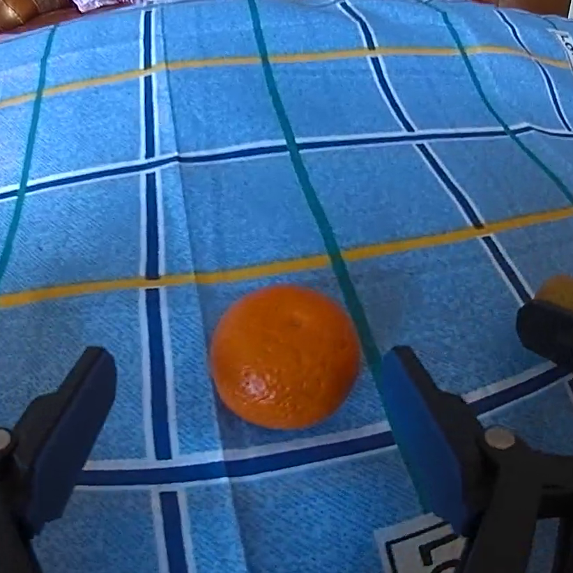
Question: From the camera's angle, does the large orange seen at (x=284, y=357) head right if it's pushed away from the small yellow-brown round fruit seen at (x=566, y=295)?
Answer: no

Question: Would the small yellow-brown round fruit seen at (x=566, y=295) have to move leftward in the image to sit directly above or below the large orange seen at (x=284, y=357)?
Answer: yes

